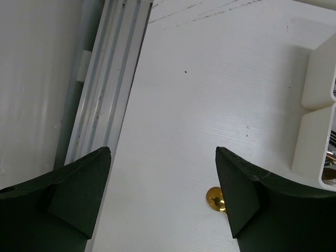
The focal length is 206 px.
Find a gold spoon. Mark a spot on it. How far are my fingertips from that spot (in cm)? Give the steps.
Where the fingertips would meet: pixel (161, 151), depth ≈ 14.9 cm
Gold spoon: pixel (215, 198), depth ≈ 39.9 cm
Forward = object depth − fingertip depth = 39.9 − 14.9 = 25.0 cm
Right of the fingertips ≈ 9.5 cm
Down from the fingertips ≈ 12.0 cm
Total distance = √(forward² + right² + down²) = √(25.0² + 9.5² + 12.0²) = 29.3 cm
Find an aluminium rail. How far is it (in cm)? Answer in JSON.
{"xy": [105, 79], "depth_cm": 43.8}
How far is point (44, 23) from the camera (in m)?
0.412
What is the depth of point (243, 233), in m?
0.094
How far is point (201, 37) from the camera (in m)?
0.430
